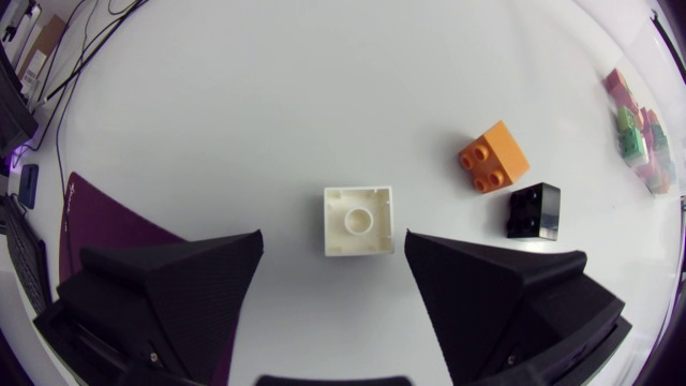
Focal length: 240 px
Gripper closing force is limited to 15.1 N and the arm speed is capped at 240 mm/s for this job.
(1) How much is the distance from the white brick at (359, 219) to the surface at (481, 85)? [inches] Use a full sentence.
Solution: Measured point to point, the white brick at (359, 219) and the surface at (481, 85) are 5.4 inches apart.
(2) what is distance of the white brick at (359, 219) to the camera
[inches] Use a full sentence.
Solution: The white brick at (359, 219) has a depth from the camera of 4.3 inches.
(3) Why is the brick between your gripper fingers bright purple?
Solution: It isn't purple; the brick between the fingers is white.
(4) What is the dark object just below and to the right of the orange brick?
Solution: It is a black toy building brick.
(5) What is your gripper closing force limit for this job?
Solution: 15.1 N
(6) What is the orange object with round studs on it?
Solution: A toy building brick
